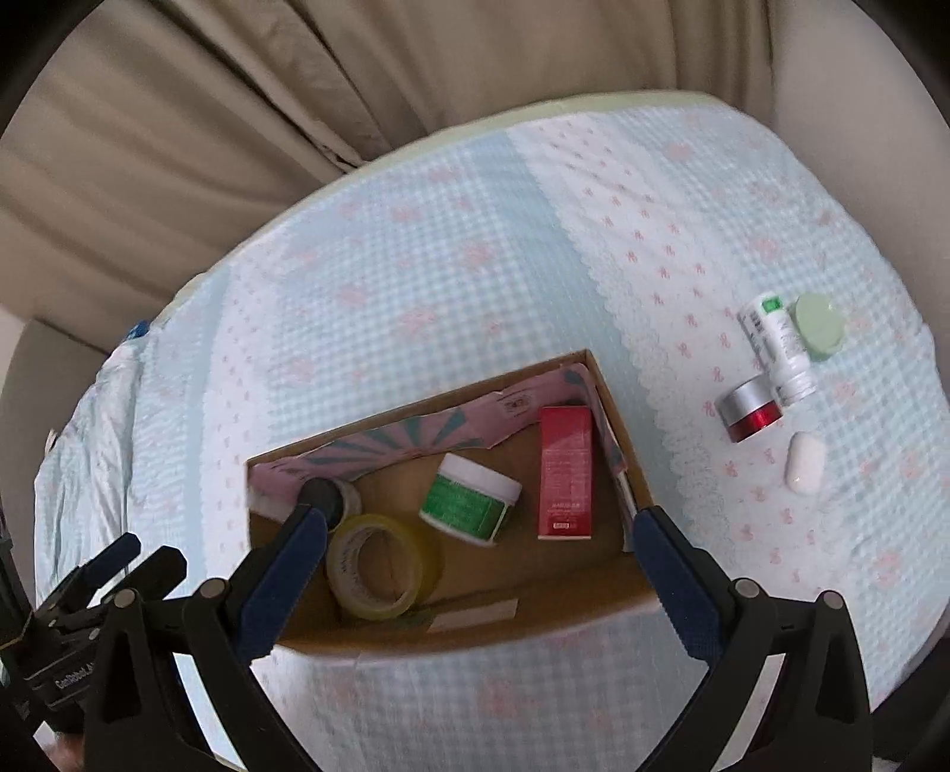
Input: Suppose the picture is spun 180°: on which side of the white tube does the black-lidded jar near (x=323, y=496) land, left or right?
Output: Right.
Input: After rotating the picture half a turn, is the green-labelled white jar near (x=468, y=499) on the right or left of the white tube?
Output: Right.
